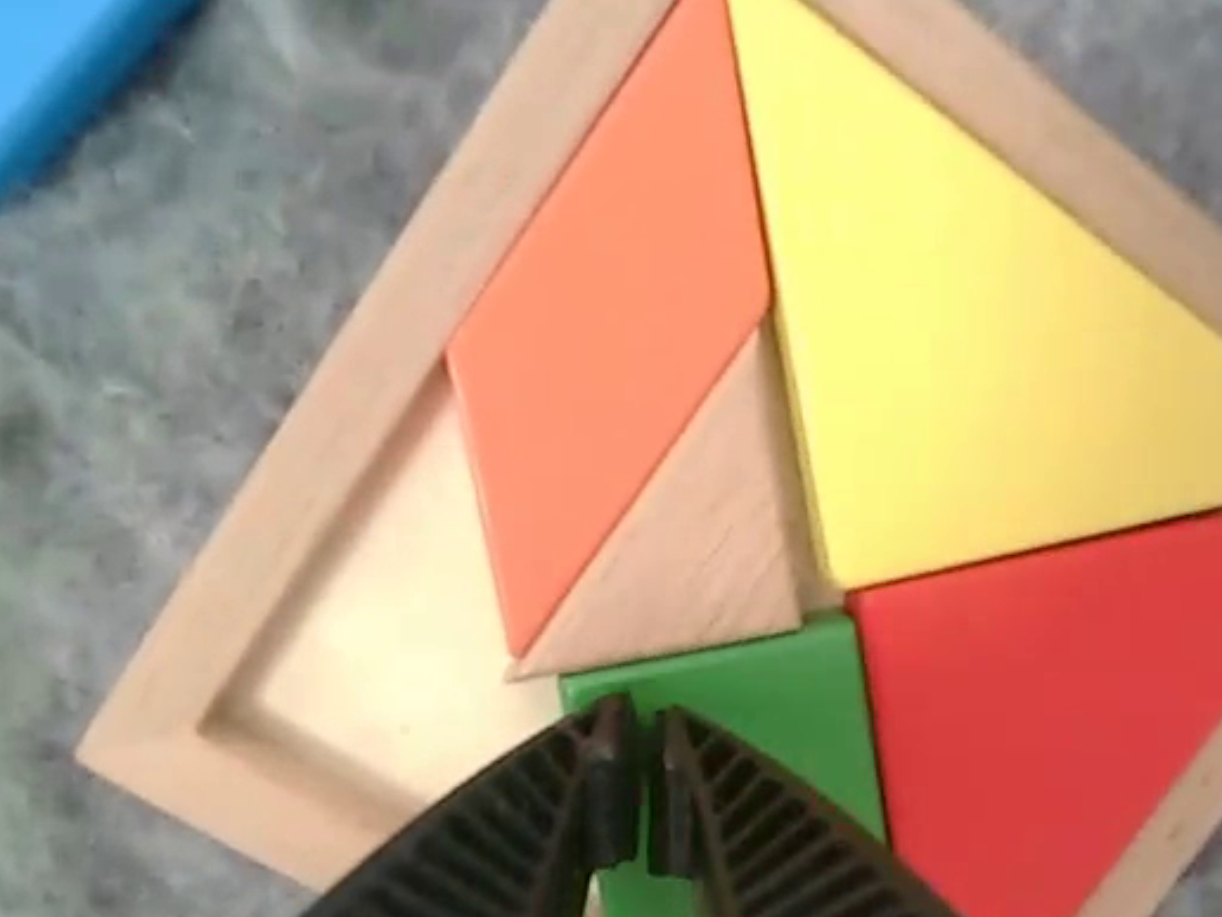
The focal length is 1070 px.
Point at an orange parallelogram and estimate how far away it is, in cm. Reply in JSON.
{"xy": [621, 323], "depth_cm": 11.6}
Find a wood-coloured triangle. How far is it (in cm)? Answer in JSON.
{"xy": [692, 562], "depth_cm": 12.4}
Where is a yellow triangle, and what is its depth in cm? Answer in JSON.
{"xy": [988, 323], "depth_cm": 12.0}
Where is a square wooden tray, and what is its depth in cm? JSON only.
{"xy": [304, 453], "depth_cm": 11.6}
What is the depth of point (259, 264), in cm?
11.9
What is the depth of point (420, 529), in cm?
12.5
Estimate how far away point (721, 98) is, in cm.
11.3
